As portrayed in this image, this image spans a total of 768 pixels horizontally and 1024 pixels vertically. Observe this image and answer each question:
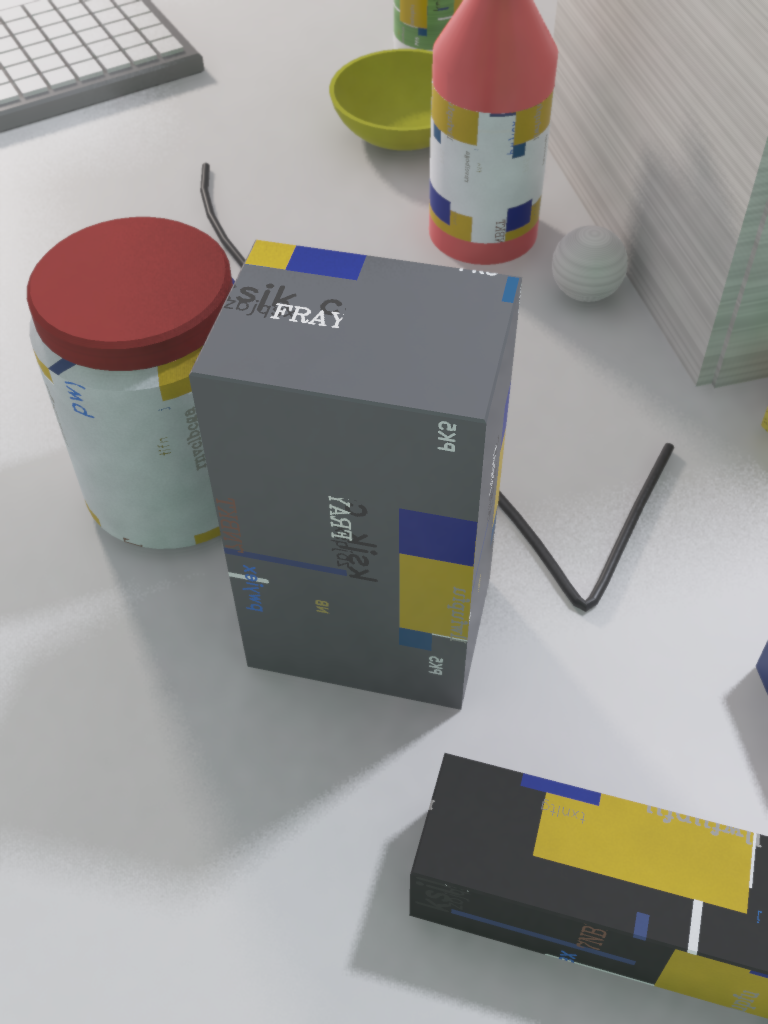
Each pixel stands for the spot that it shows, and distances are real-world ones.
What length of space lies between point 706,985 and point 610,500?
0.221 meters

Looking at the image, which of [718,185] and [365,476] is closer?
[365,476]

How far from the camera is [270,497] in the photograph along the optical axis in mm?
373

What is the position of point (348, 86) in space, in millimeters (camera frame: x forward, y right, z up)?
(712, -23, 270)

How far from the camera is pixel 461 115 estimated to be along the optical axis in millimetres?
563

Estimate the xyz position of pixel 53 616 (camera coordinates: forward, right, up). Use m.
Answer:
(0.484, -0.143, -0.045)

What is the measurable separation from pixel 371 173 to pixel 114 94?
190 millimetres

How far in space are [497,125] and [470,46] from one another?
4.0 cm

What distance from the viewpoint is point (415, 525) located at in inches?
14.42

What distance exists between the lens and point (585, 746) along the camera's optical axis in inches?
17.41

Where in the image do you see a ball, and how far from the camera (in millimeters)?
[589,263], 579 millimeters

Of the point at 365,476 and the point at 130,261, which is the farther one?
the point at 130,261

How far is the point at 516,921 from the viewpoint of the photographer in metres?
0.375

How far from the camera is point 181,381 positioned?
42.6cm

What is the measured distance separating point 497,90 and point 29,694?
0.356 metres

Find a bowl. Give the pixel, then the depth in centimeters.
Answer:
(387,98), 72.6 centimeters

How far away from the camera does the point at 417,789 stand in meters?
0.431

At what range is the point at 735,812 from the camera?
424 mm

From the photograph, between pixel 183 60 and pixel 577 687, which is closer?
pixel 577 687
